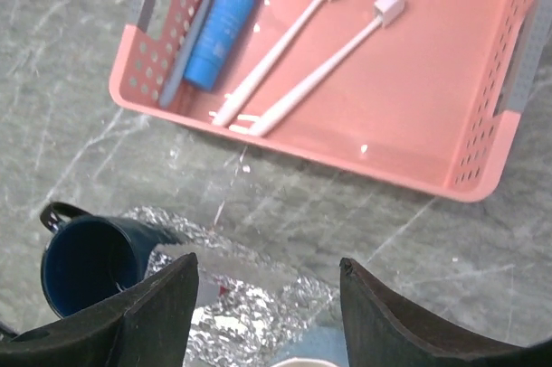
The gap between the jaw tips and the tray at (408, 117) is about 24.9 centimetres.
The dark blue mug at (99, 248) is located 27.0 centimetres from the end effector's fingertips.
